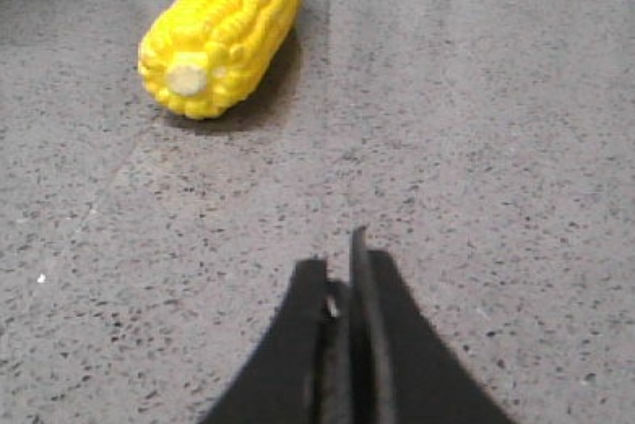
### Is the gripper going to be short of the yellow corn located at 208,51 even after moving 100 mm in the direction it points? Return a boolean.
True

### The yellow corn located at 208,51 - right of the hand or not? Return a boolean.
False

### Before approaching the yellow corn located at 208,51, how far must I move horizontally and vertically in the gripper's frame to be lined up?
53 mm to the left, then 22 mm down

